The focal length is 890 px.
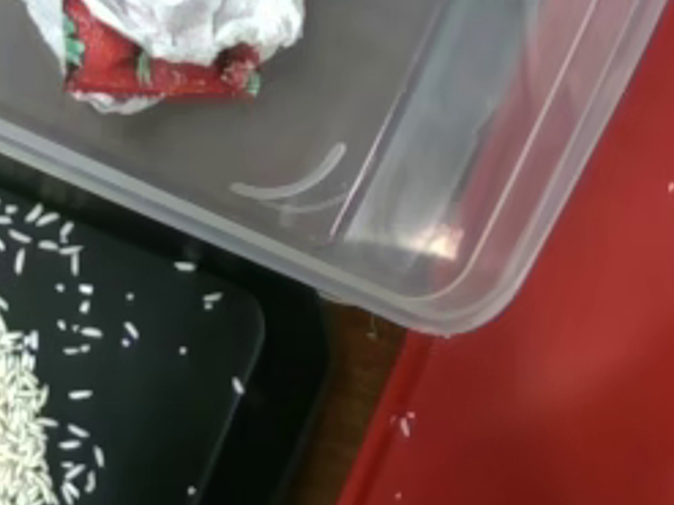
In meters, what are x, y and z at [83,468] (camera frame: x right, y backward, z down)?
(-0.079, -0.268, 0.067)

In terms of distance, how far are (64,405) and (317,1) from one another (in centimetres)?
14.6

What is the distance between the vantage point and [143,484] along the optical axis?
0.901ft

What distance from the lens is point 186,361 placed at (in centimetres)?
27.7

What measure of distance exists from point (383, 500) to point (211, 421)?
0.07 metres

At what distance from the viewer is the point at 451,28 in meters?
0.29

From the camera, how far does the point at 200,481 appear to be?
0.922 feet

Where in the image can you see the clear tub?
(495,214)

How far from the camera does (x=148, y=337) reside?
27.2 centimetres

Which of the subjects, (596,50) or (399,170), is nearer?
(596,50)

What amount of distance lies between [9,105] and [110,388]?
89 millimetres

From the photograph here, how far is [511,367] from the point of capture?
30.9 cm

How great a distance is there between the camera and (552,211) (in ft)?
0.64

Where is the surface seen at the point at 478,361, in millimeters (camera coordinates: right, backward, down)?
(48, -305, 38)

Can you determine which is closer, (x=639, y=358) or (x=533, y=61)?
(x=533, y=61)

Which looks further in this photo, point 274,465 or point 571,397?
point 571,397

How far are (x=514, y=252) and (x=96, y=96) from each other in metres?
0.13

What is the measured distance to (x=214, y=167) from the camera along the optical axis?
0.27 m

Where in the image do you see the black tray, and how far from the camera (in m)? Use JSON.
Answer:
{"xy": [222, 378], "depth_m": 0.281}
